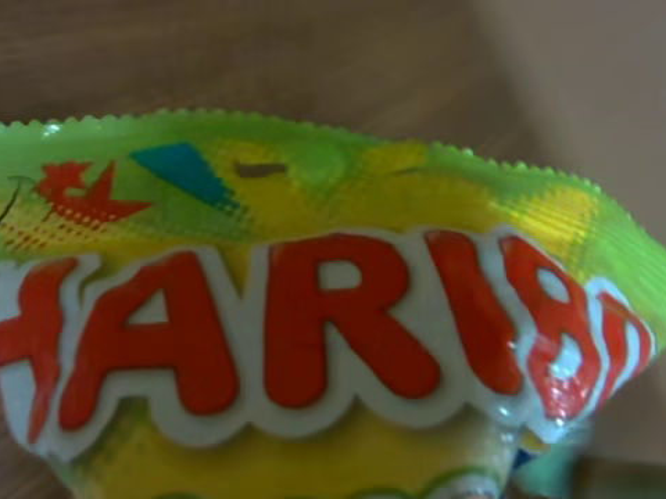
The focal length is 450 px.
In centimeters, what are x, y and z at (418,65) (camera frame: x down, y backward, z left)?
(-11.5, -28.0, -5.3)

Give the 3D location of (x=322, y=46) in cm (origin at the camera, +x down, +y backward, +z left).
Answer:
(-10.2, -22.5, 0.5)

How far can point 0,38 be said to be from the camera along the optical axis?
0.422 ft

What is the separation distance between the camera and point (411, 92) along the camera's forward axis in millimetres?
268

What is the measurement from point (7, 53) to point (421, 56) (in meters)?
0.227

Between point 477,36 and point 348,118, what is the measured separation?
0.185 meters

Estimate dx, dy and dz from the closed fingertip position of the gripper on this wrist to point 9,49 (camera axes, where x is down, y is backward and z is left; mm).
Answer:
(-94, -35, 94)

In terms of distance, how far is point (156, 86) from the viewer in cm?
15.9

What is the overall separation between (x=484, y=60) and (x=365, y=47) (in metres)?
0.139

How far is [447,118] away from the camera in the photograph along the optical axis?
288mm

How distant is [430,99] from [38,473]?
0.263 m

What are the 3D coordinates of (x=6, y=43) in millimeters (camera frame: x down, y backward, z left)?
(-61, -130, 97)

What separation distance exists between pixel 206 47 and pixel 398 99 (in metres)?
0.120

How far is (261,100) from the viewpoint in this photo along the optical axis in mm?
191

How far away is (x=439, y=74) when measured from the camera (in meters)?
0.294

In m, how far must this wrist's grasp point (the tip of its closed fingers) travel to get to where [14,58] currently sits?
0.134

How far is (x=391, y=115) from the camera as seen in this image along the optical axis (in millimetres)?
250

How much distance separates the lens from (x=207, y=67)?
6.92 inches

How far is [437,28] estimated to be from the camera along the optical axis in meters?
0.308

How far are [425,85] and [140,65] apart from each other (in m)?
0.179
